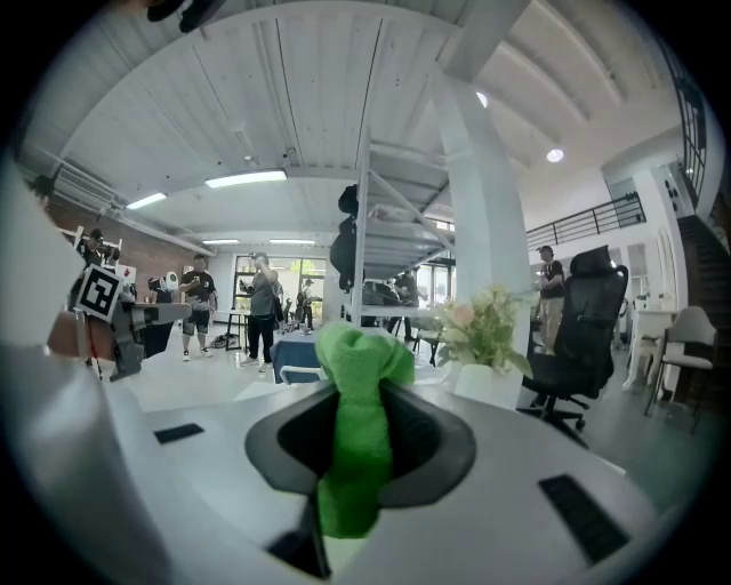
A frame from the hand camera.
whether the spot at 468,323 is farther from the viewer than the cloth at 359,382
yes
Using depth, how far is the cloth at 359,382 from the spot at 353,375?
0.2 inches
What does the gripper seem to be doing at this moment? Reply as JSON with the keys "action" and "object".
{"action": "holding", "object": "green cloth-like item"}
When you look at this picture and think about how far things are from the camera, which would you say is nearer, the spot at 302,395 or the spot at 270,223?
the spot at 302,395
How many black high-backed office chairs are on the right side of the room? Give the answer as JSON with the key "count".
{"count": 1}
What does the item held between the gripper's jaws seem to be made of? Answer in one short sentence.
It seems to be made of soft, fuzzy fabric.
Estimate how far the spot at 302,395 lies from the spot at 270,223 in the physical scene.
184.7 inches
